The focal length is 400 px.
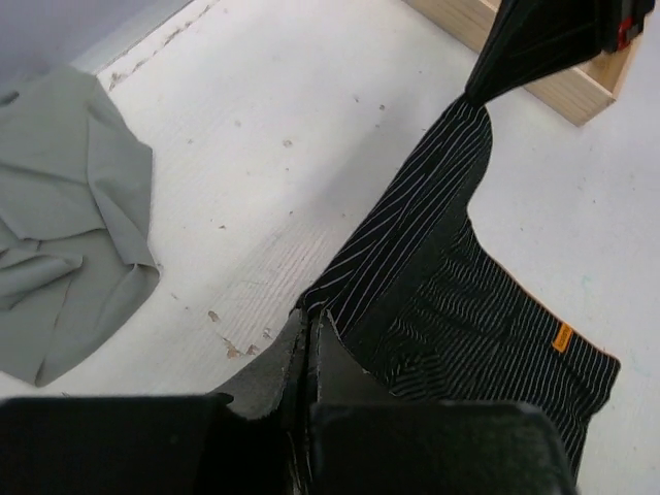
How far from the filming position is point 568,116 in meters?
0.455

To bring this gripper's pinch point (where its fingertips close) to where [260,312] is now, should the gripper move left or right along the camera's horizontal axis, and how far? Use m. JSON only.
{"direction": "left", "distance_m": 0.049}

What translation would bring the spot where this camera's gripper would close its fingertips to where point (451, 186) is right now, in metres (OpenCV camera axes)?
(0.080, -0.065, 0.105)

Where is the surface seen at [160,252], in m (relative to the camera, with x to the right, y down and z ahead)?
(-0.132, 0.001, 0.299)

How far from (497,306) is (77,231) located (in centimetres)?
33.5

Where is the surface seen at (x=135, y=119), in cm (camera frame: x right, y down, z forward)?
(-16.6, -10.8, 32.8)

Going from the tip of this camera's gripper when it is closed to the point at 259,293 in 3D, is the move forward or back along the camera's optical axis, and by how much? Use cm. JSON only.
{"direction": "forward", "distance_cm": 16.0}

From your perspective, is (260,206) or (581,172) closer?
(260,206)

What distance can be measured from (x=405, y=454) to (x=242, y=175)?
1.068 ft

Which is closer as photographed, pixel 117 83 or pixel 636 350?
pixel 117 83

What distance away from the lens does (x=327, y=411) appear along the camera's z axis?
36 mm

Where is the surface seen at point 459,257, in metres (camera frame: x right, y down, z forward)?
(0.108, 0.006, 0.354)

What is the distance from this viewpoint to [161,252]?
30.0cm

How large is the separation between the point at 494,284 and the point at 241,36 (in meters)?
0.331

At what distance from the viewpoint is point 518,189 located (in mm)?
407

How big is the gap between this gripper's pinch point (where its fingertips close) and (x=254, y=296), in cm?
16.8

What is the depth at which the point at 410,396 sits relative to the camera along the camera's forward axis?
11.91 inches

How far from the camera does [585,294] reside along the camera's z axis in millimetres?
385

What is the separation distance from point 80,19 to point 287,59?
17.2 centimetres

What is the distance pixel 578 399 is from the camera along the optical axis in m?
0.337

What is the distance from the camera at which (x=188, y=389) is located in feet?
0.901

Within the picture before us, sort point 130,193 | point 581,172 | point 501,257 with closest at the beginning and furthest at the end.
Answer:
1. point 130,193
2. point 501,257
3. point 581,172

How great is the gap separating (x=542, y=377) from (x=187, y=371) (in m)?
0.284

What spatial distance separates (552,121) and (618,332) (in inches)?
9.37

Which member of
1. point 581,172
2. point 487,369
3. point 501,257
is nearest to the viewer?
point 487,369

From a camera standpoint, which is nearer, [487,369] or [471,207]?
[487,369]

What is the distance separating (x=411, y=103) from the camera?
40.8cm
